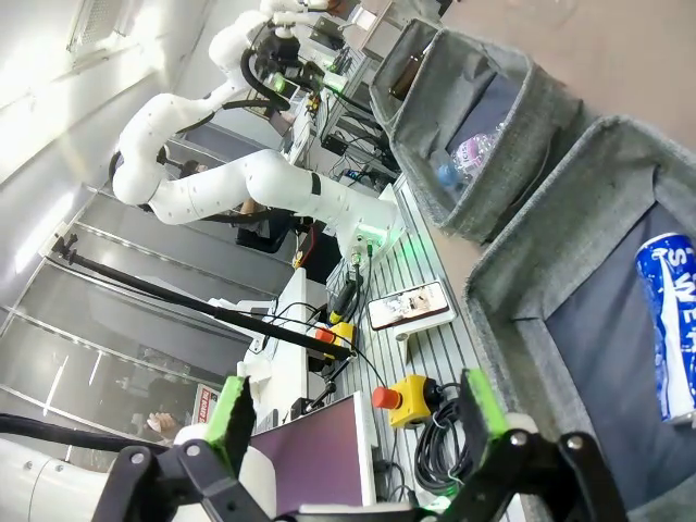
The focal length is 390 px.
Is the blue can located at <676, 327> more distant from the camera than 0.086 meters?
Yes.
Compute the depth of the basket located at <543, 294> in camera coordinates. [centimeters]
Measured from the camera, the basket located at <543, 294> is 35 centimeters away.
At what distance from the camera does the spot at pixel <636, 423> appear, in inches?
Looking through the camera, the spot at pixel <636, 423> is about 9 inches away.
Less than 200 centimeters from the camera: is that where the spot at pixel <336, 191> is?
Yes.
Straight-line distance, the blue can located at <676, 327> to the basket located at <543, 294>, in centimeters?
The basket located at <543, 294> lies at a distance from the blue can located at <676, 327> of about 16 centimeters.
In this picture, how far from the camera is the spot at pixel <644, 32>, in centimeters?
The spot at pixel <644, 32> appears at a camera distance of 29 centimeters.
